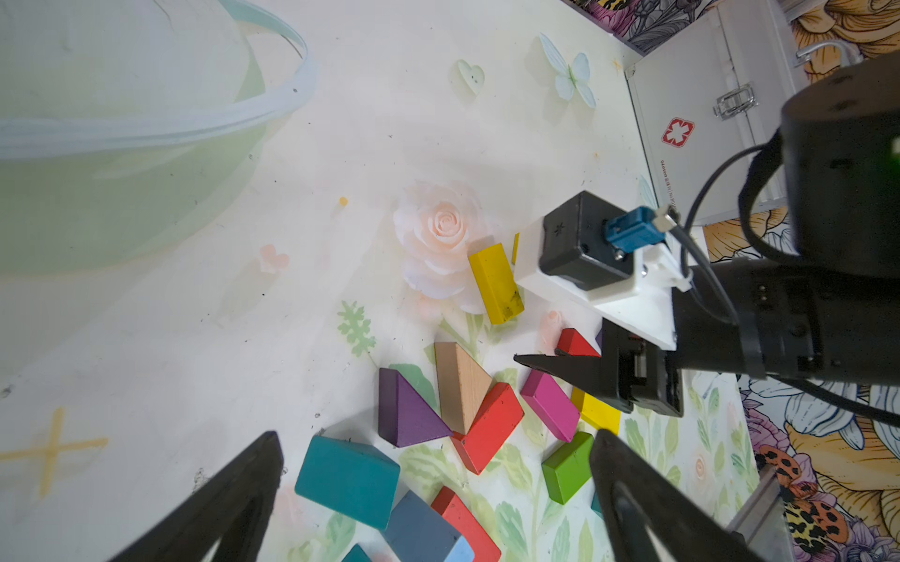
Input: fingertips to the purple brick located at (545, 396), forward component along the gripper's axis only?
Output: 13.8 centimeters
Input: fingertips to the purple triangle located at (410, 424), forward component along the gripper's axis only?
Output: 6.9 centimeters
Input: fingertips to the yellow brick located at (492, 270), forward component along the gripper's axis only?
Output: 18.0 centimeters
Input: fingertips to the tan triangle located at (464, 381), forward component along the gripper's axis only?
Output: 10.1 centimeters
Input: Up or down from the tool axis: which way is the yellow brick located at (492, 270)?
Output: down
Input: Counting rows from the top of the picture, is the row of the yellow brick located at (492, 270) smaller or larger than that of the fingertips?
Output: smaller
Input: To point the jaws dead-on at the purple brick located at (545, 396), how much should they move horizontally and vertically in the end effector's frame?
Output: 9.2 centimeters to the right / 12.8 centimeters down
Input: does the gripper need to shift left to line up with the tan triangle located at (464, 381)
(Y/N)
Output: N
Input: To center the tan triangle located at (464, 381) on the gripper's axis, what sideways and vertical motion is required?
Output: 1.6 centimeters to the right / 7.4 centimeters down
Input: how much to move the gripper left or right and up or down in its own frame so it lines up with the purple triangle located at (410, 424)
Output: 1.8 centimeters to the left / 7.6 centimeters down
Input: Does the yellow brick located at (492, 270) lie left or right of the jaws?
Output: right
